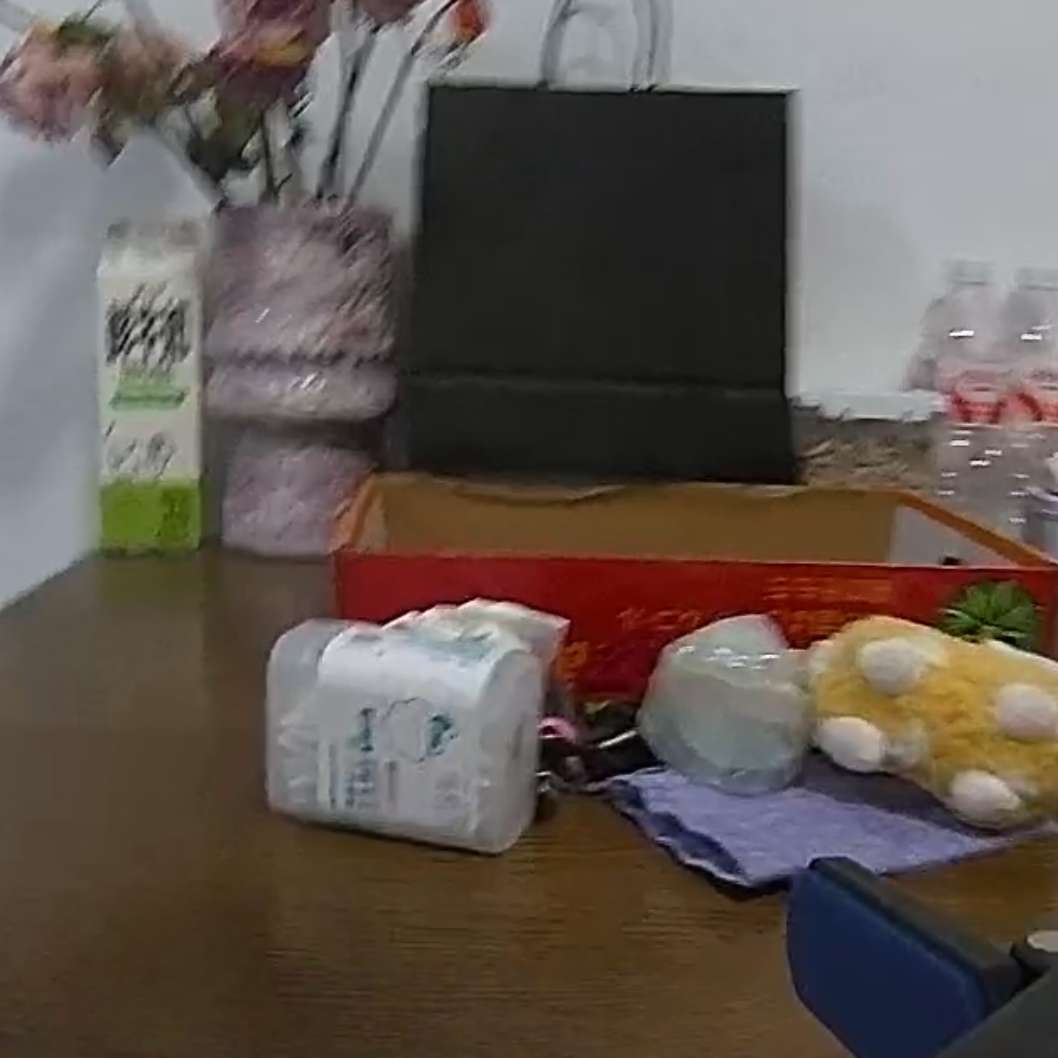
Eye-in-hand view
(1) Would cropping away the left half of the photo leave the pale green jar in it?
Solution: Yes.
(2) Is it untrue that the white tissue pack is not right of the pale green jar?
Solution: No.
(3) After spinning the image a full circle, would the yellow plush toy lie left or right of centre?
Solution: Right.
(4) If the camera image were flipped horizontally, on which side of the yellow plush toy would the white tissue pack appear, right or left?
Solution: Right.
